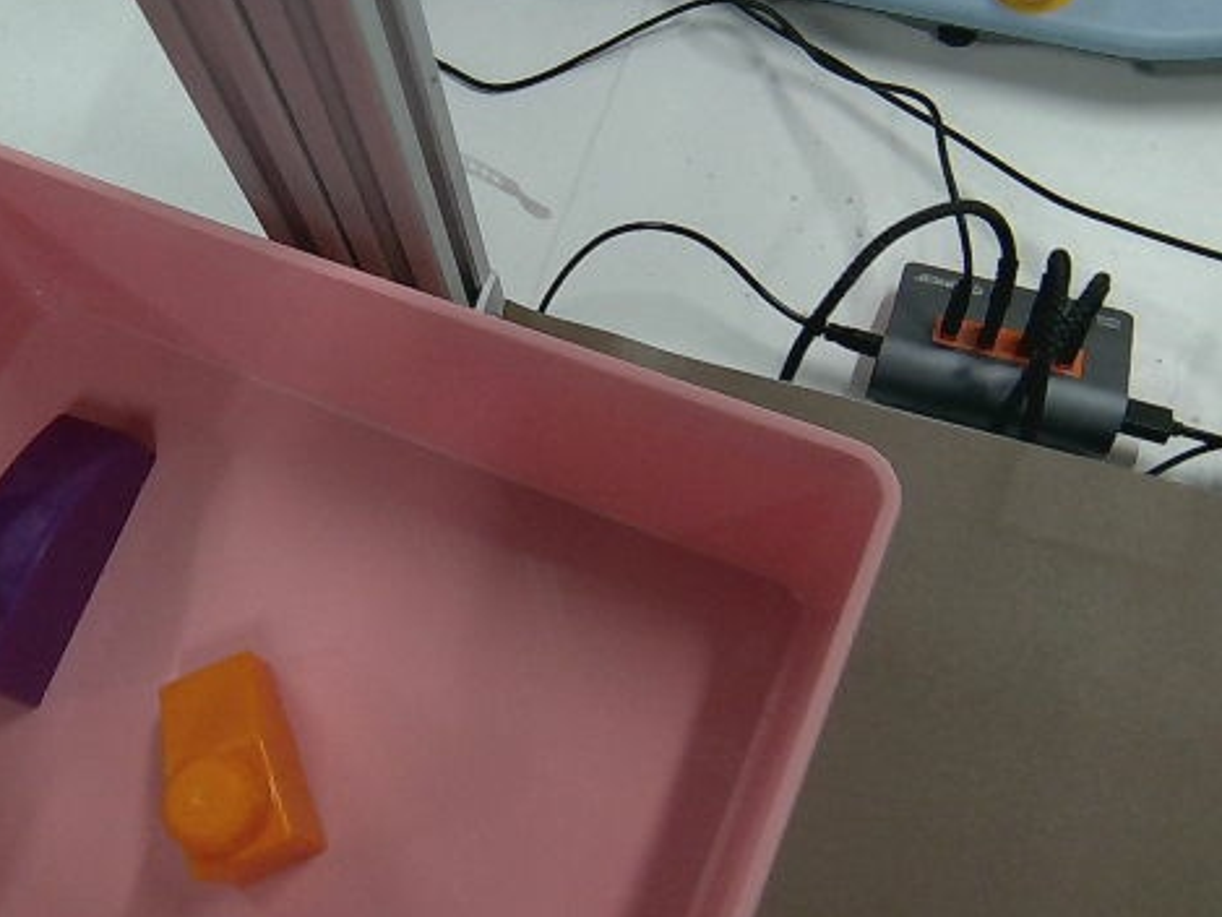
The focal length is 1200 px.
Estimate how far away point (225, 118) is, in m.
0.326
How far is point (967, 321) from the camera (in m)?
0.492
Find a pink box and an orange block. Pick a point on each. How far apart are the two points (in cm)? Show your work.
Pink box: pixel (545, 582), depth ≈ 39.3 cm
Orange block: pixel (241, 814), depth ≈ 32.4 cm
Difference across the image ≈ 10.2 cm
Depth difference = 39.3 − 32.4 = 6.9 cm
Straight-line distance = √(difference across the image² + depth difference²) = √(10.2² + 6.9²) = 12.3 cm
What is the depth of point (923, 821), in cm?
35.3
